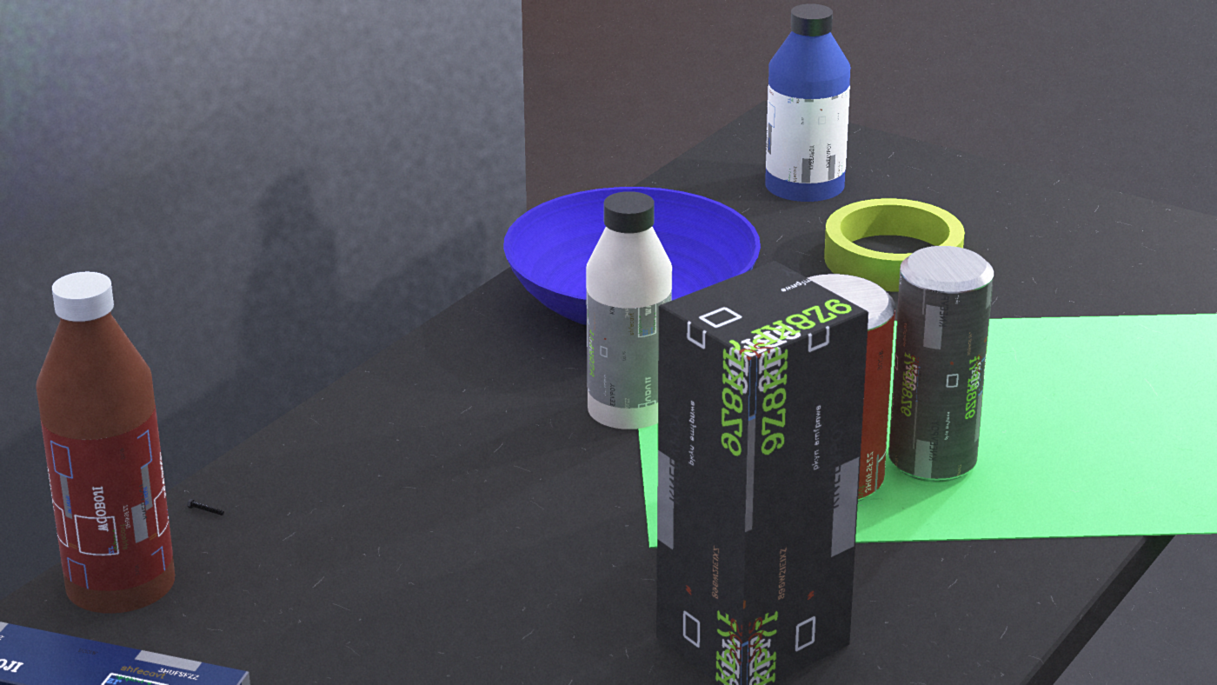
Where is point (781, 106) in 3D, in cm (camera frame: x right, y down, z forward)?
(12.5, -17.0, 168.2)

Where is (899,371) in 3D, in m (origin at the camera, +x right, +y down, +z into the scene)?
(0.169, 0.017, 1.356)

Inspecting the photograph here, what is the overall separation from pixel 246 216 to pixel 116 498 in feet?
1.817

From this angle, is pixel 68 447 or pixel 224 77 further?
pixel 224 77

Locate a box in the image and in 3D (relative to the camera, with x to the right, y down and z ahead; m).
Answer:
[758,473], at (0.073, 0.064, 1.137)

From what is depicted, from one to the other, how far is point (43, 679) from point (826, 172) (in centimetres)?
75.8

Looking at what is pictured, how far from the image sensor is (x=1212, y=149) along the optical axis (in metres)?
3.581

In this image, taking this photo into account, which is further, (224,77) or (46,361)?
(224,77)

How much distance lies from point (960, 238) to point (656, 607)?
47.6cm

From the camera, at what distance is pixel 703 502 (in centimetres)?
117.0

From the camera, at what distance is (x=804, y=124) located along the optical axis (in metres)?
1.680

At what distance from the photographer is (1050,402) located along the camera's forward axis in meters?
1.458

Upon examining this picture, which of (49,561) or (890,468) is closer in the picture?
(890,468)

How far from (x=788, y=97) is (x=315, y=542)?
540mm

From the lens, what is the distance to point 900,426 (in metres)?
1.369

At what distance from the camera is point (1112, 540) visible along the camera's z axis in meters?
1.326

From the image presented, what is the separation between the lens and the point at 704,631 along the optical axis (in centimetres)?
120.7

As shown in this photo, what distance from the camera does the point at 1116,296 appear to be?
158.0cm
